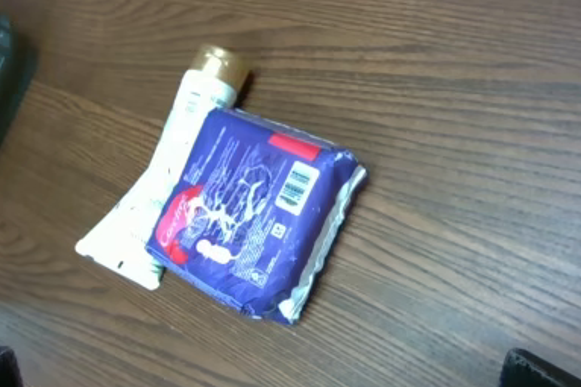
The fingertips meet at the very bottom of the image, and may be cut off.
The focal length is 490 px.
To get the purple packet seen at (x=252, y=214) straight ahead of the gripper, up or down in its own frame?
Down
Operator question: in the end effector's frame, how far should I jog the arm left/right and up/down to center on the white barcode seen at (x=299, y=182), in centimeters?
Right 2.7 centimeters, down 5.8 centimeters
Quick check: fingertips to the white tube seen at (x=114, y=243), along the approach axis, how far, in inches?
11.3 inches
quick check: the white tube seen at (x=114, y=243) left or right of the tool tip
Left
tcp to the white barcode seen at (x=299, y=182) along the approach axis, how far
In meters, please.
0.229 meters
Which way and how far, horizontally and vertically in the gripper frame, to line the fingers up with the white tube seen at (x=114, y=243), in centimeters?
Left 12.1 centimeters, down 13.8 centimeters
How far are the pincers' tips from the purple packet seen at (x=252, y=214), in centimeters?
24.4 centimeters
